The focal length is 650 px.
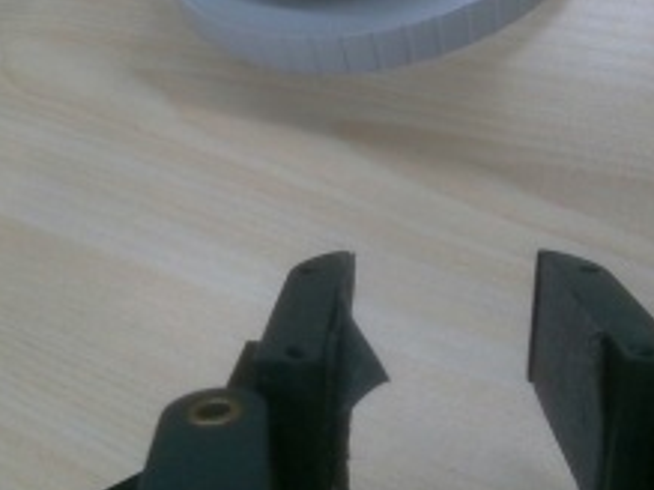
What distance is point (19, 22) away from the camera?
0.28 meters

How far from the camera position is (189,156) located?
0.710ft

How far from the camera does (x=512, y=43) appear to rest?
8.21 inches

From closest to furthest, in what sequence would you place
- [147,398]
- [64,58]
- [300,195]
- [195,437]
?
[195,437] → [147,398] → [300,195] → [64,58]

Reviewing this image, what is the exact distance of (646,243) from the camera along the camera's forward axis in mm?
160

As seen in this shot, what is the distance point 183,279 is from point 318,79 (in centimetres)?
8.2

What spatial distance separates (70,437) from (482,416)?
0.11m

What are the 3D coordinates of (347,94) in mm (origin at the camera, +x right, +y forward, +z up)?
(7, 214, 49)

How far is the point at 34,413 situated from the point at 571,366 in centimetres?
14.8

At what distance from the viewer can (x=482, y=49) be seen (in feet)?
0.69

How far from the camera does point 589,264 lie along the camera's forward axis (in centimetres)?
9.4

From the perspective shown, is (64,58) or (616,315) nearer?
(616,315)

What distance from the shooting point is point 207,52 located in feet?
0.80

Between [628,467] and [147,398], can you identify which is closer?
[628,467]

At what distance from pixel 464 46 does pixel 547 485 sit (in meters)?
0.14

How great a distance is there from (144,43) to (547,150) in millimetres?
158

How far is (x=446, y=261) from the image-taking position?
17.2 cm

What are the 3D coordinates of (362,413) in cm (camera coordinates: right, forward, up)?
(0.9, 15.6, -4.1)

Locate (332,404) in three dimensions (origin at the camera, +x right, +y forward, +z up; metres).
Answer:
(0.001, 0.078, -0.019)

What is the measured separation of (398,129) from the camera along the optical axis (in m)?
0.20

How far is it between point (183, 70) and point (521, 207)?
134 millimetres

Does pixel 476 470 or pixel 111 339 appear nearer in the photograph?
pixel 476 470

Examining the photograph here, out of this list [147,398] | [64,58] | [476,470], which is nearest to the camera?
[476,470]
